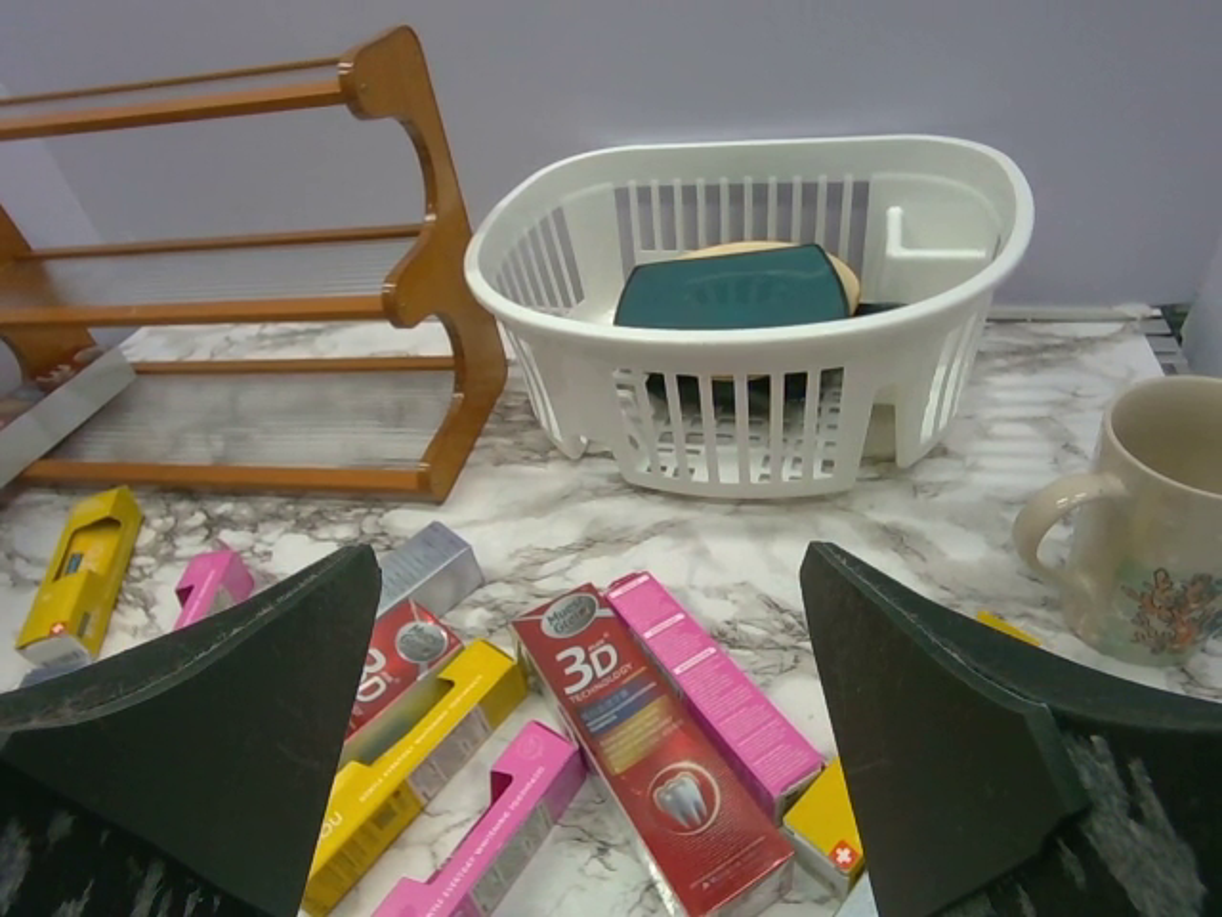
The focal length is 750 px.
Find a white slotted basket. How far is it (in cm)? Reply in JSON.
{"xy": [760, 411], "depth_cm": 49.4}
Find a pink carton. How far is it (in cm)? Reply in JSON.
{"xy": [770, 755], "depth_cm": 36.8}
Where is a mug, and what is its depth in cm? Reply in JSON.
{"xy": [1138, 581], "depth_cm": 37.1}
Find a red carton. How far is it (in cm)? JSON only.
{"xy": [722, 864], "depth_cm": 32.6}
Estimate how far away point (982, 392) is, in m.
0.610
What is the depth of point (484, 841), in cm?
35.5
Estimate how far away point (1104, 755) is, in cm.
5.7
